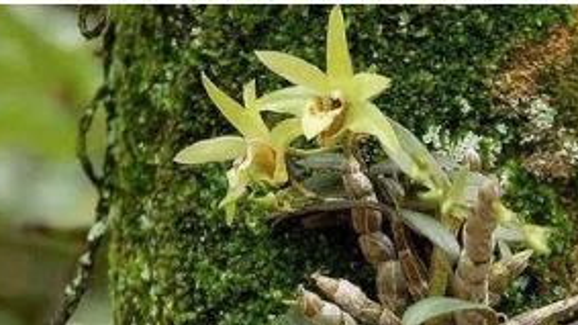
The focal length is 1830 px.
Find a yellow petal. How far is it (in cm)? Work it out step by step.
Pixel: (295, 70)
Edge pixels: (256, 54), (327, 86)
Apparent span = sqrt((327 - 256)^2 + (86 - 54)^2) = 78 px
Actual span ≈ 2.1 cm
Depth = focal length * actual span / apparent span = 1830 * 2.1 / 78 = 49.3 cm
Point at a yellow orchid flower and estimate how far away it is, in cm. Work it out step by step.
Pixel: (246, 146)
Edge pixels: (205, 74), (264, 184)
Apparent span = sqrt((264 - 205)^2 + (184 - 74)^2) = 125 px
Actual span ≈ 3.4 cm
Depth = focal length * actual span / apparent span = 1830 * 3.4 / 125 = 49.8 cm
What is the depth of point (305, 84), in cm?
47.9
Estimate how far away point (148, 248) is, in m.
0.560
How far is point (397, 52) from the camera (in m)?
0.546
